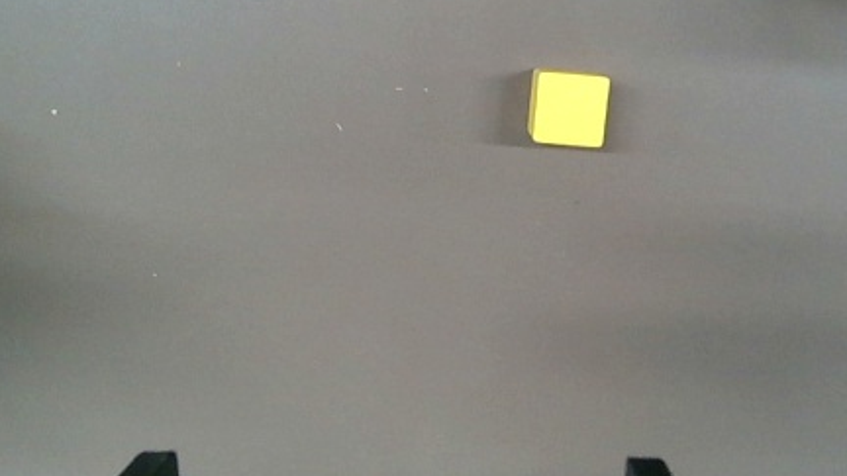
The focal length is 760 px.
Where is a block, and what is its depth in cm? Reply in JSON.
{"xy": [565, 100], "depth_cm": 53.2}
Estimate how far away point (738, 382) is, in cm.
63.3
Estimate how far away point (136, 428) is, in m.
0.64
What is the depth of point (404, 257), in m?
0.61
